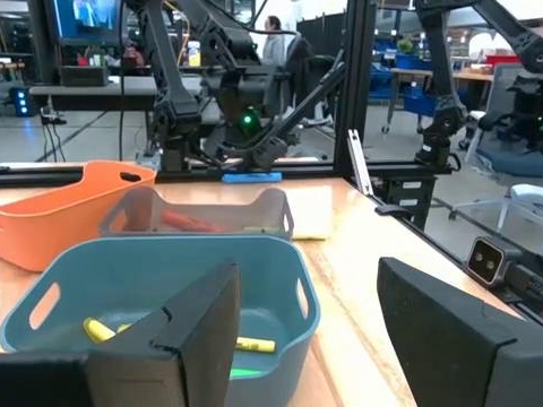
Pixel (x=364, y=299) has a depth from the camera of 39.5 centimeters.
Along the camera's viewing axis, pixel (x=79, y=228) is 40.5 centimeters out.
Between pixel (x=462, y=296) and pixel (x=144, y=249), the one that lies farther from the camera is pixel (x=144, y=249).
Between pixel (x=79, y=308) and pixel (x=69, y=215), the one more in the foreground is pixel (x=79, y=308).
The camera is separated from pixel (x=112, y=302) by 33.9 centimeters.
